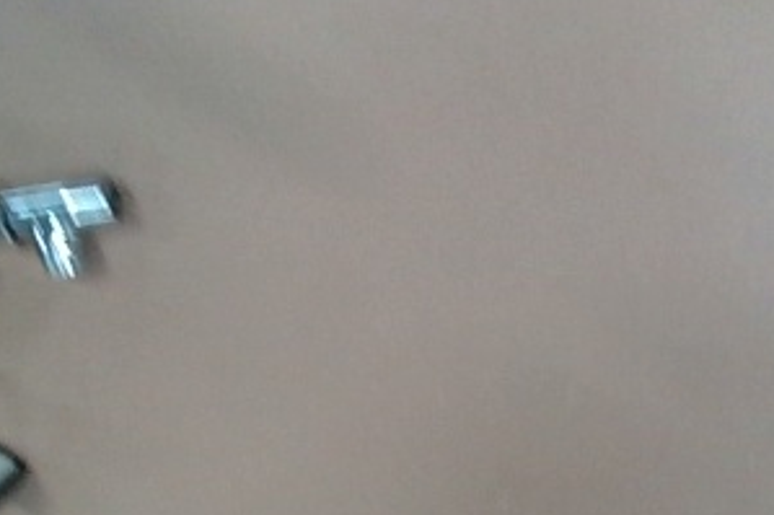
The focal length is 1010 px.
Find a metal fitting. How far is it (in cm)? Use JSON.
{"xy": [53, 216], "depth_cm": 42.4}
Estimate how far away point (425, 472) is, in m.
0.470
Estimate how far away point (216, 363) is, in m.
0.459
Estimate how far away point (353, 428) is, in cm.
46.5
